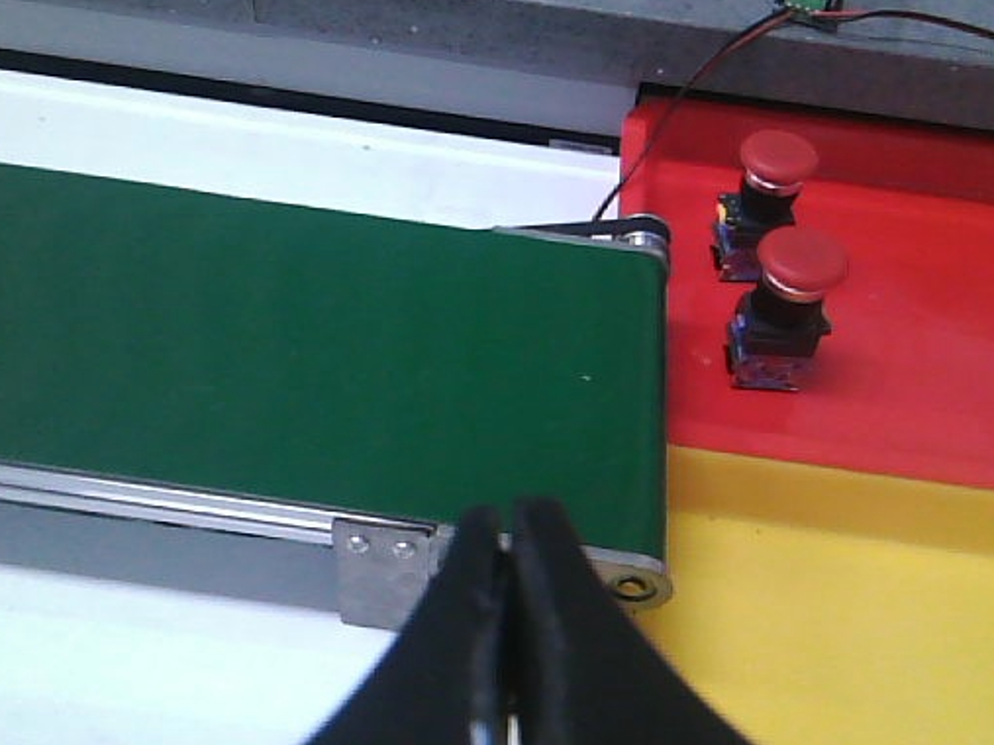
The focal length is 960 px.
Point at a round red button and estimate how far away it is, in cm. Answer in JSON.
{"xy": [802, 259], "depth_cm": 41.3}
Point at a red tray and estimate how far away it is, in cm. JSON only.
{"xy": [975, 367], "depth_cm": 48.0}
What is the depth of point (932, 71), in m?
0.51
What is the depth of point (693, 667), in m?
0.36
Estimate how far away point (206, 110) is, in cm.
58.4
